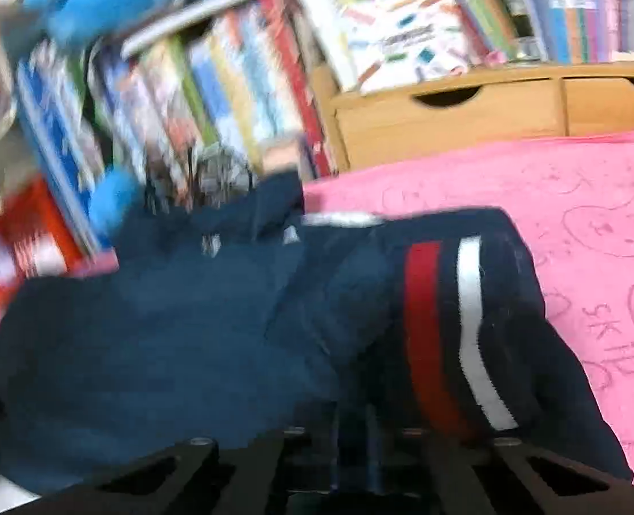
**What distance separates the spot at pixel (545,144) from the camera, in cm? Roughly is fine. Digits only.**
38

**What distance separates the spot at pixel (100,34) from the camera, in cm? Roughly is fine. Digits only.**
42

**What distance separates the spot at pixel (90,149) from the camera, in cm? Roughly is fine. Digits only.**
47

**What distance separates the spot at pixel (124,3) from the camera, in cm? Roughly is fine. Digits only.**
40

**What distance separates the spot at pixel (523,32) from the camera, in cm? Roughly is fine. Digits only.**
39

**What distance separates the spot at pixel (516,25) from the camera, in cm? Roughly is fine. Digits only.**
39

